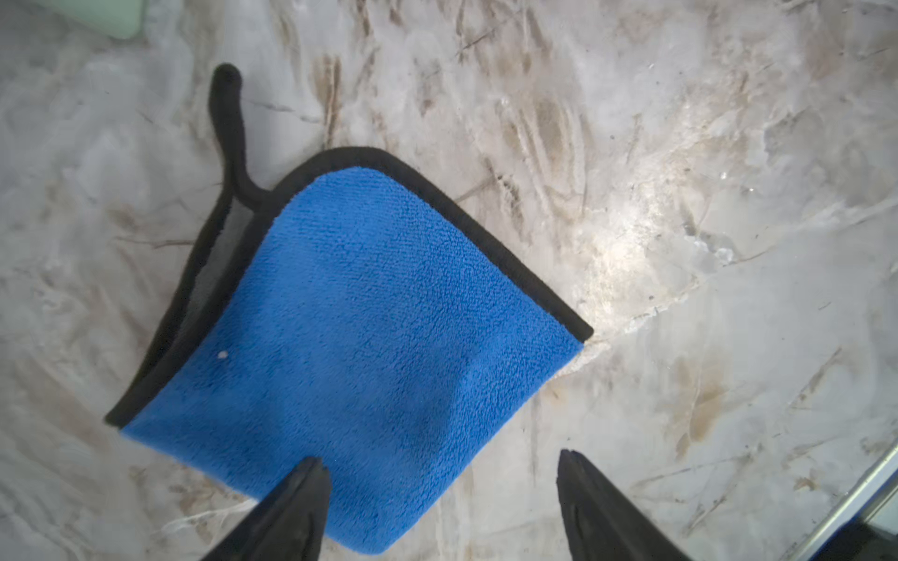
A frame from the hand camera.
How much more forward travel do the fingers need to be level with the blue cloth near (385, 341)?
A) 1.3 inches B) 2.2 inches
Answer: B
Where's the blue cloth near (385, 341) relative to the claw, left or right?
A) left B) right
Answer: A
